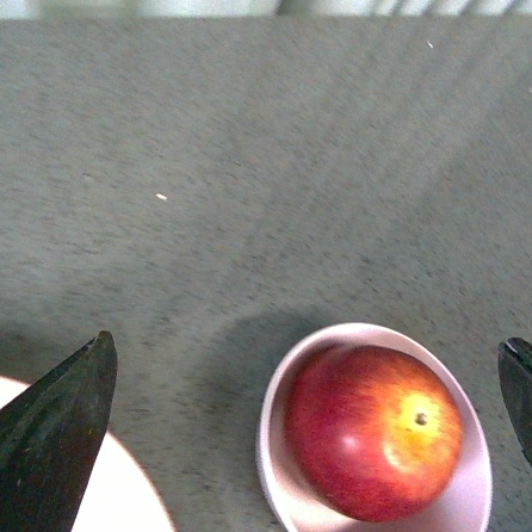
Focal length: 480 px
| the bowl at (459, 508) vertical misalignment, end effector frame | down by 14.4 centimeters |
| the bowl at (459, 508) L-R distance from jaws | right by 8.5 centimeters |
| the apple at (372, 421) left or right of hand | right |
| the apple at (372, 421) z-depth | 19.7 centimeters |
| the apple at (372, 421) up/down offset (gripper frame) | down by 9.0 centimeters |
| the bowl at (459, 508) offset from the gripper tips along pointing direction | 5.3 centimeters |
